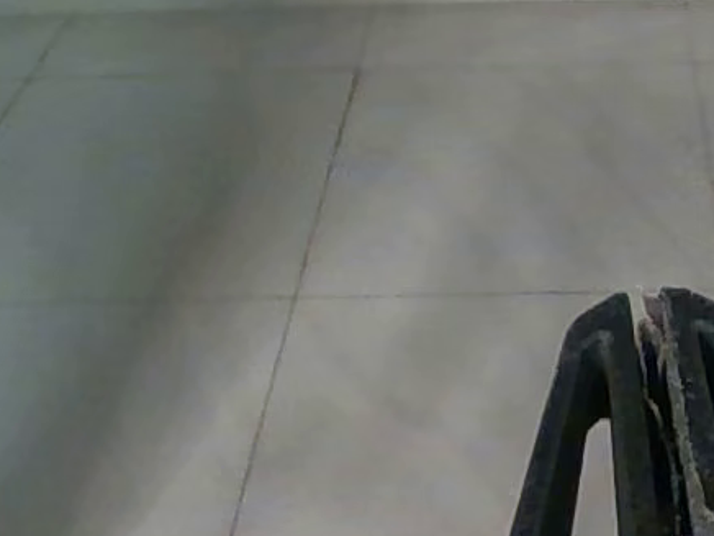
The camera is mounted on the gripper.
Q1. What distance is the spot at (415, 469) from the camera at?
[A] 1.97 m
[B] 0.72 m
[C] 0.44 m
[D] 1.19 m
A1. [D]

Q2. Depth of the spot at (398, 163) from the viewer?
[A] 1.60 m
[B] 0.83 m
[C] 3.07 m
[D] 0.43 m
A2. [A]

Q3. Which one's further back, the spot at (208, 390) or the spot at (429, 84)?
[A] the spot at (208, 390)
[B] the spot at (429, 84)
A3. [B]

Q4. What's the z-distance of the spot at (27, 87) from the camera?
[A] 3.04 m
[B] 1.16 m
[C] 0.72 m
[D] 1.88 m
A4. [D]

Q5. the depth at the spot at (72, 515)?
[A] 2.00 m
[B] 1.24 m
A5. [B]

